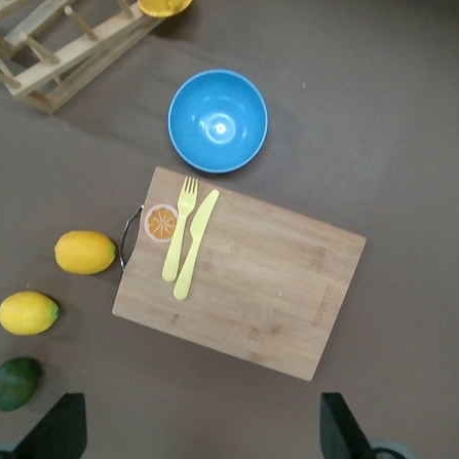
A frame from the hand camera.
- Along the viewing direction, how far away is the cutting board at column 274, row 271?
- 59.9 centimetres.
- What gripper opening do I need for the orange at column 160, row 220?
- 4.7 centimetres.
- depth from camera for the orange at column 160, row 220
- 59.3 centimetres.
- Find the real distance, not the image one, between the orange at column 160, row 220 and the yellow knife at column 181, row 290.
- 11.0 centimetres.
